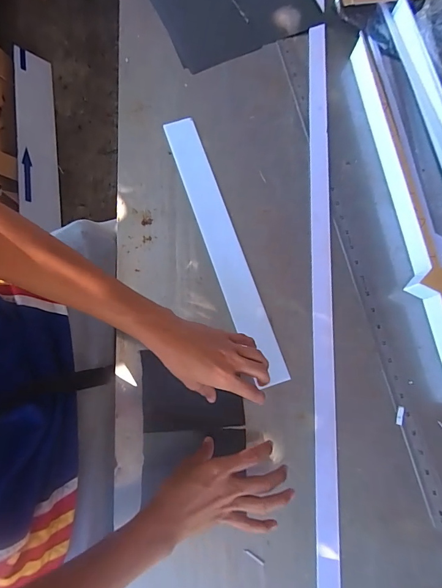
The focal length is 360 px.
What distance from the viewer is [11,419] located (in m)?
0.37

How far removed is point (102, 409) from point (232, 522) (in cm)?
20.5

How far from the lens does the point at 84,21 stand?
1.64 m

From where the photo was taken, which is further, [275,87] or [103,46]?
[103,46]

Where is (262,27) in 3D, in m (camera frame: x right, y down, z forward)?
(0.070, -0.507, 0.707)

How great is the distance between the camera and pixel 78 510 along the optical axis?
42.3 cm

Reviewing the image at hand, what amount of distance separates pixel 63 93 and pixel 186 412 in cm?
164.8

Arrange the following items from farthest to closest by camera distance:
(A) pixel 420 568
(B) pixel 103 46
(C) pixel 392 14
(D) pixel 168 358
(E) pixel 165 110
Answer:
(B) pixel 103 46 > (C) pixel 392 14 > (E) pixel 165 110 > (A) pixel 420 568 > (D) pixel 168 358

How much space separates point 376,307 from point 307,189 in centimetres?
20.9

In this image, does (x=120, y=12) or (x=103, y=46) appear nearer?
(x=120, y=12)

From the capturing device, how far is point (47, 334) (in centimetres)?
44.8

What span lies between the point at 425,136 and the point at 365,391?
0.43 metres

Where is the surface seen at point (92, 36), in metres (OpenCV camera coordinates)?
(-0.608, -1.185, 1.621)

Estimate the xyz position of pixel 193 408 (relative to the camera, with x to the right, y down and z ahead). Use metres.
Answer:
(-0.044, 0.161, 0.500)

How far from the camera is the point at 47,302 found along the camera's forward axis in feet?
1.51

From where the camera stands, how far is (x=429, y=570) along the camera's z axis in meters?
0.49

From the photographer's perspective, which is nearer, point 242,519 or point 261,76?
point 242,519

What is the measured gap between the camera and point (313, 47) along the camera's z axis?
2.228ft

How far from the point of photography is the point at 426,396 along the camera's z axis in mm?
546

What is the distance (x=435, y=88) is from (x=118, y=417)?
735 mm

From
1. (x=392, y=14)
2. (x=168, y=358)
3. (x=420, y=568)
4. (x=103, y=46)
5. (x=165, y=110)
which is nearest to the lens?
(x=168, y=358)

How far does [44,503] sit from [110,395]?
14.7 centimetres

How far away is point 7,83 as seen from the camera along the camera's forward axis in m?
1.42
